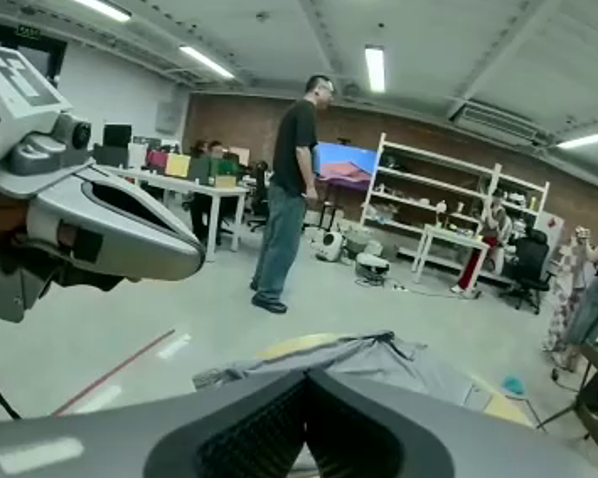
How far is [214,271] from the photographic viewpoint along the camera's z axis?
2.390 meters

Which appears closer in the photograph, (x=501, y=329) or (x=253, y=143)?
(x=501, y=329)

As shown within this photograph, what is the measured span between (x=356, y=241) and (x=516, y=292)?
290.6 centimetres

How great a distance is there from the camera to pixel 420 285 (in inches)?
123.68

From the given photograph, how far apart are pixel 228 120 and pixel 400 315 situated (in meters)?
5.178

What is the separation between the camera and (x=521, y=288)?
3.312 metres

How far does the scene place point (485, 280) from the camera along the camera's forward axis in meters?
3.827

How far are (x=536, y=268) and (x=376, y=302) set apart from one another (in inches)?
113.40

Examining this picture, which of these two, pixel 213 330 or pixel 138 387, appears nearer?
pixel 138 387

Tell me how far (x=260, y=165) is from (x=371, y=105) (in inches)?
93.88

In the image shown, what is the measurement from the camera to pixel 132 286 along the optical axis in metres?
1.811

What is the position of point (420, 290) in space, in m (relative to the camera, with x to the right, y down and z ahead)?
(1.522, 0.644, 2.961)

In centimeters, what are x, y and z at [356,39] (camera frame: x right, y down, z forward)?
(68.7, -250.4, 267.8)

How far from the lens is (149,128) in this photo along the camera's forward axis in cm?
481.5

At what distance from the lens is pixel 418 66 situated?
2875 millimetres

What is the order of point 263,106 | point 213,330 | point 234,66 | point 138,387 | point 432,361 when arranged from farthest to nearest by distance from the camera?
point 263,106
point 234,66
point 213,330
point 138,387
point 432,361

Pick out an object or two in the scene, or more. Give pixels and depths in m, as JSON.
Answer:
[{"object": "pants", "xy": [351, 355], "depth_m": 0.490}]

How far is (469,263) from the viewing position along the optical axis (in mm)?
3119
